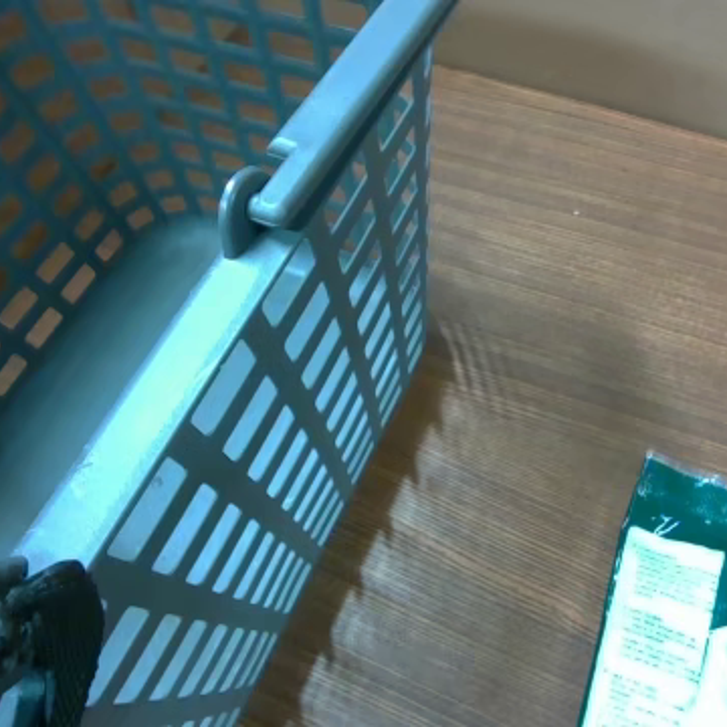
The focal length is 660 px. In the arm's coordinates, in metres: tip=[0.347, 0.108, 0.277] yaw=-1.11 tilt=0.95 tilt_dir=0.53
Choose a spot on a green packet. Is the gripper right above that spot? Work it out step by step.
Green packet: at (717, 538)
Going straight down, the gripper lands at: (493, 684)
Gap right in the picture ≈ 0.125 m
Gap up in the picture ≈ 0.073 m
Picture right, in the arm's axes = (cos(yaw), sin(yaw)) = (cos(-1.11), sin(-1.11)) = (0.445, -0.896)
Picture up, in the arm's axes = (-sin(yaw), cos(yaw)) = (0.896, 0.445)
Move = gap right × picture right + gap up × picture up = 0.125 × (0.445, -0.896) + 0.073 × (0.896, 0.445) = (0.121, -0.080) m
New position = tip + move = (0.347, 0.108) + (0.121, -0.080) = (0.468, 0.028) m
Length of the move = √(0.121² + (-0.080)²) = 0.145 m
Lined up (within 0.02 m)? 0.145 ≥ 0.02, so no
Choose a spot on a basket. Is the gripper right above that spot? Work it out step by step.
Basket: at (112, 211)
Going straight down, the gripper lands at: (493, 684)
Gap right in the picture ≈ -0.250 m
Gap up in the picture ≈ 0.287 m
Picture right, in the arm's axes = (cos(yaw), sin(yaw)) = (cos(-1.11), sin(-1.11)) = (0.445, -0.896)
Picture up, in the arm's axes = (-sin(yaw), cos(yaw)) = (0.896, 0.445)
Move = gap right × picture right + gap up × picture up = -0.250 × (0.445, -0.896) + 0.287 × (0.896, 0.445) = (0.146, 0.352) m
New position = tip + move = (0.347, 0.108) + (0.146, 0.352) = (0.493, 0.460) m
Length of the move = √(0.146² + 0.352²) = 0.381 m
Lined up (within 0.02 m)? 0.381 ≥ 0.02, so no
